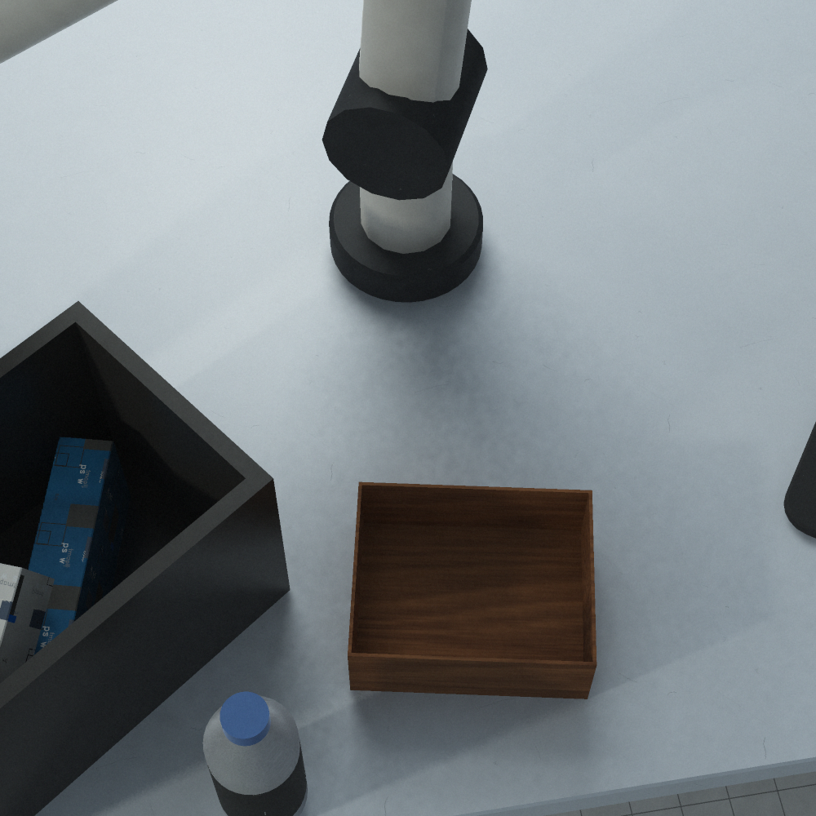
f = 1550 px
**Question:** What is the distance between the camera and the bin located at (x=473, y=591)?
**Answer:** approx. 114.1 cm

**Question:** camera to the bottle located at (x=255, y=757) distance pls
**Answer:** approx. 95.0 cm

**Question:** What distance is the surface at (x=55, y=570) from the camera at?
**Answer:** approx. 105.5 cm

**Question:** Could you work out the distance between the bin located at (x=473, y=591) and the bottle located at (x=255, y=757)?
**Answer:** approx. 25.1 cm

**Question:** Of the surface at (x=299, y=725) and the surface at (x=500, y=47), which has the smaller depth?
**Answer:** the surface at (x=299, y=725)

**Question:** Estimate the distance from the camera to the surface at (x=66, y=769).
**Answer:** approx. 104.6 cm

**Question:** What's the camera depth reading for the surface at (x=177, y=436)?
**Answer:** approx. 105.8 cm

